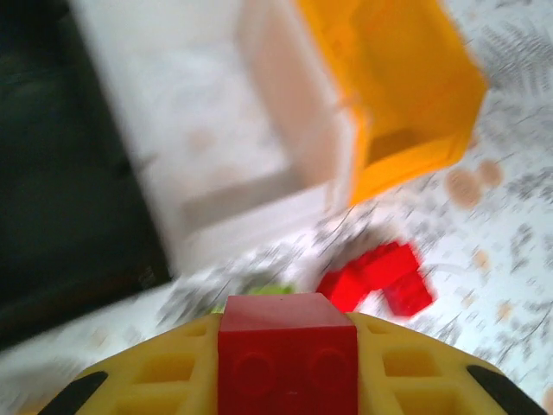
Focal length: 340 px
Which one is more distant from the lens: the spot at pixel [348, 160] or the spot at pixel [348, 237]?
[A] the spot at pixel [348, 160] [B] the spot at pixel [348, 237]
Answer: [B] the spot at pixel [348, 237]
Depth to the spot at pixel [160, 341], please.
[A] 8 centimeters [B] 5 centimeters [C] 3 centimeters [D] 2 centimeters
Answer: [A] 8 centimeters
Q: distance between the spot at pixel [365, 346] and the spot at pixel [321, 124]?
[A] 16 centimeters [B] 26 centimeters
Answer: [A] 16 centimeters
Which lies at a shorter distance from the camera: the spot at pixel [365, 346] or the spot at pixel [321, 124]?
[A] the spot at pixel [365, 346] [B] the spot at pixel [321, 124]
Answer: [A] the spot at pixel [365, 346]
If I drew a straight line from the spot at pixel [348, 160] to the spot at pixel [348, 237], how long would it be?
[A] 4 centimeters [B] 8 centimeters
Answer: [B] 8 centimeters
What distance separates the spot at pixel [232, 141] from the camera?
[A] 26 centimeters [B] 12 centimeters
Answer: [A] 26 centimeters
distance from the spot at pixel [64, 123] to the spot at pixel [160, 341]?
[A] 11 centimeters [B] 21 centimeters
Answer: [B] 21 centimeters
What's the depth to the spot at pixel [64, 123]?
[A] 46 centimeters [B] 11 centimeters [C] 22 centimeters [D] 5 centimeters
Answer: [C] 22 centimeters
